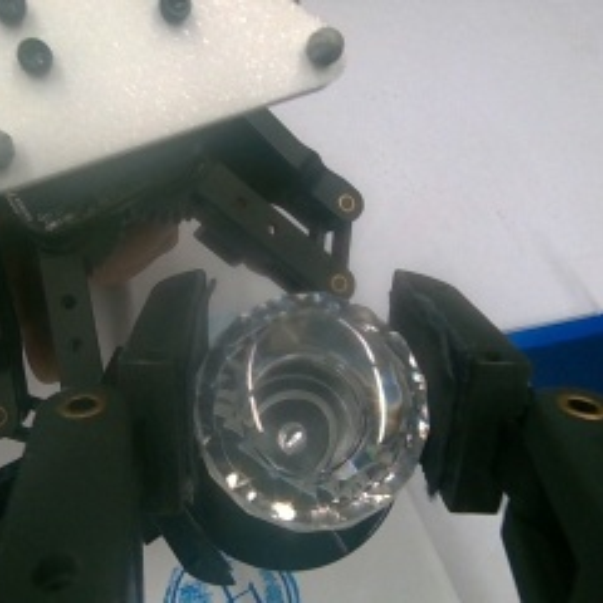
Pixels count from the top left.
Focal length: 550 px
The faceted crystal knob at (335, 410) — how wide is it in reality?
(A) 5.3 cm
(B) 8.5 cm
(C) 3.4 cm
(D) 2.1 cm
C
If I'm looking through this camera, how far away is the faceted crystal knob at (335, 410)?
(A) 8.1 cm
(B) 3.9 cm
A
